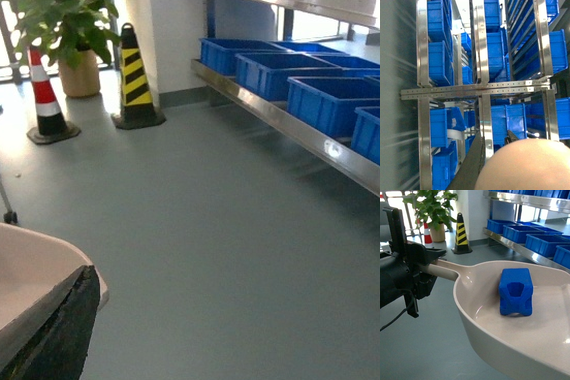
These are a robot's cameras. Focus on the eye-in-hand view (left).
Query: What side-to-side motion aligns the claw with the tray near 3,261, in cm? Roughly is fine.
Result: Left 16 cm
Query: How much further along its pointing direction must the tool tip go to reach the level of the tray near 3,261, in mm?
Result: 134 mm
